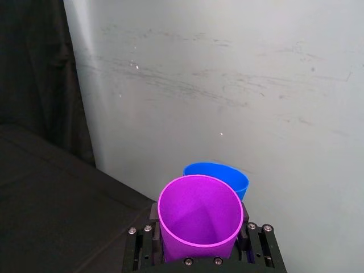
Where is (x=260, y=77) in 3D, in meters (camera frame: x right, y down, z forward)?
(0.189, -0.142, 0.532)

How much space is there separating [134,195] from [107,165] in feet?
2.096

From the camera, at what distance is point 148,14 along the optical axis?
0.640 meters

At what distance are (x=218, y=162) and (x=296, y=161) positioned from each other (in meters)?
0.216

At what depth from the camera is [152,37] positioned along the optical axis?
658 millimetres

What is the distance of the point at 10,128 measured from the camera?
0.670m

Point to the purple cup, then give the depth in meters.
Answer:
(200, 218), 0.171 meters

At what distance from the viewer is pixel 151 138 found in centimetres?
80.5

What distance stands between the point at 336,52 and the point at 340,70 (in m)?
0.037

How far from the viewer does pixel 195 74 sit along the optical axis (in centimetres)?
62.3

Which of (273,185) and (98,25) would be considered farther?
(98,25)

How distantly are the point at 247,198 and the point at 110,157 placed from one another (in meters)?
0.609

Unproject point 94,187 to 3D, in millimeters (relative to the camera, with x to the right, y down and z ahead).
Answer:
(-178, 105, 456)

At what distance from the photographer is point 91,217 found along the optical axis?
386mm

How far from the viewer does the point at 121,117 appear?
85.6 cm

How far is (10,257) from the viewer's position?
311 mm

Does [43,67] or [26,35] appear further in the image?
[43,67]

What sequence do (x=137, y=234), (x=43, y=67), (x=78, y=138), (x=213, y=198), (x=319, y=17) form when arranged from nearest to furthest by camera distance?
(x=137, y=234) < (x=213, y=198) < (x=319, y=17) < (x=43, y=67) < (x=78, y=138)
